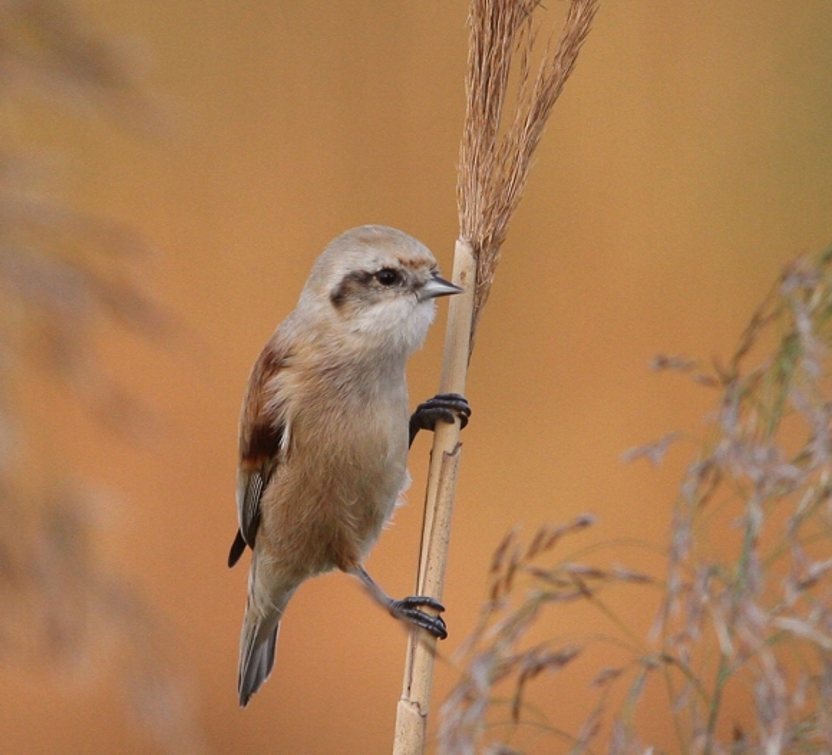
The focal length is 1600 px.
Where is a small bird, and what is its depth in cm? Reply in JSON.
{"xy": [336, 432], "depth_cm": 33.1}
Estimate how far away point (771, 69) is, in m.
0.417
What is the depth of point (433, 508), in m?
0.276
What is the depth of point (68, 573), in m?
0.212
